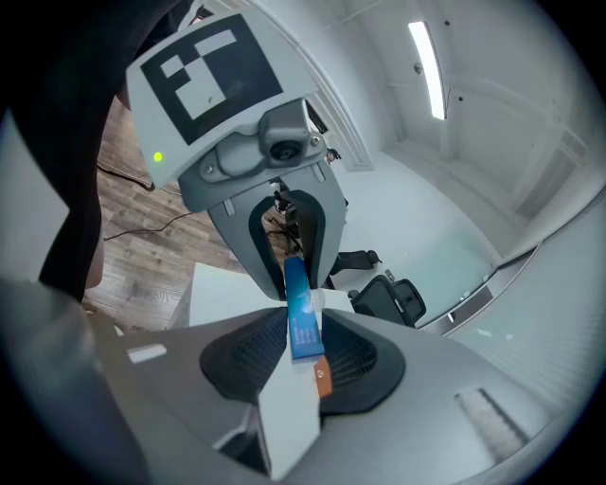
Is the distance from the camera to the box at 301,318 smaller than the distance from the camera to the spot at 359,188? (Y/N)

Y.

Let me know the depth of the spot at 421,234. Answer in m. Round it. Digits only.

1.80

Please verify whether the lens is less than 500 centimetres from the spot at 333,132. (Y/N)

Y.

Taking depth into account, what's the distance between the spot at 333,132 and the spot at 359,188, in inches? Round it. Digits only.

50

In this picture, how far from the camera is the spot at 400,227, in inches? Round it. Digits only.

80

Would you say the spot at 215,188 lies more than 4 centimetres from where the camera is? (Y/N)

Y.

